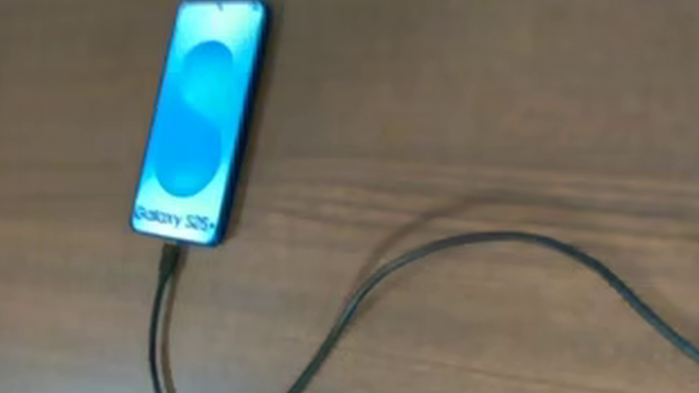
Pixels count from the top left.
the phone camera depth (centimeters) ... 47.6
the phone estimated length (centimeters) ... 15.8
